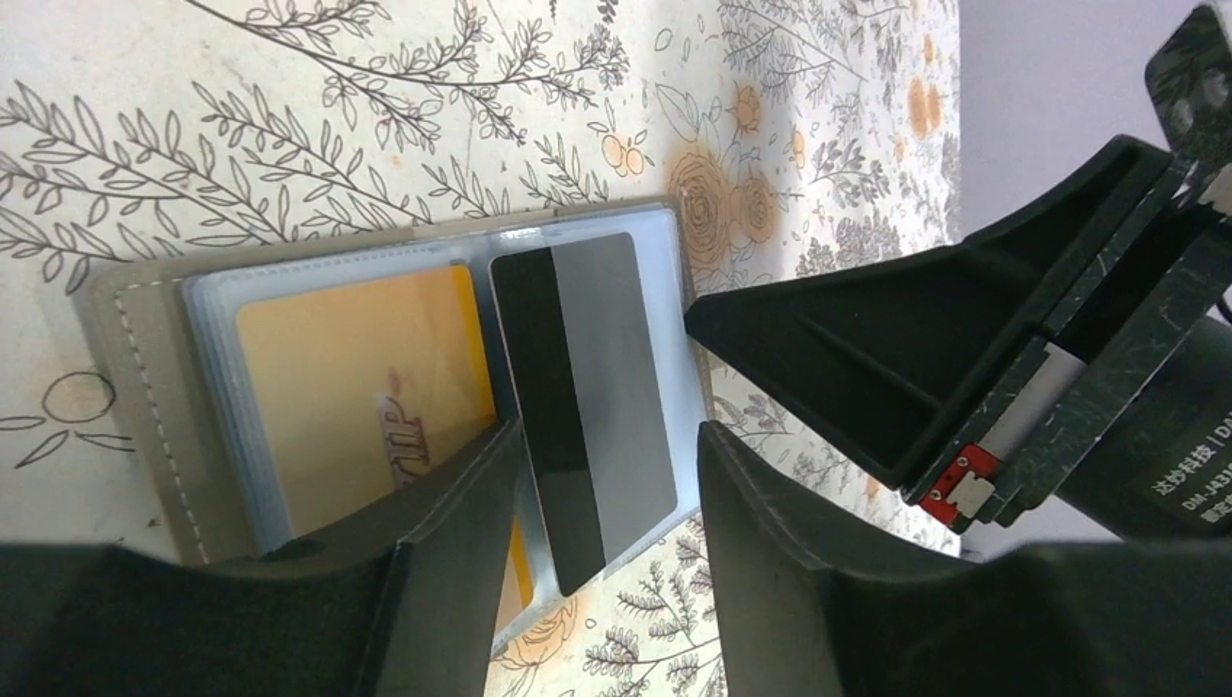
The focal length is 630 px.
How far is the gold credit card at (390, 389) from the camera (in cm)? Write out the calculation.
Physical size: about 4.6 cm
Edges: (261, 422), (485, 366)
Size in pixels = sqrt((485 - 261)^2 + (422 - 366)^2) = 231 px
Distance = focal length * physical size / size in pixels = 630 * 4.6 / 231 = 12.5 cm
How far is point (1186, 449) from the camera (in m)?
0.137
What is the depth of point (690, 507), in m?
0.199
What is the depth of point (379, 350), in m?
0.120
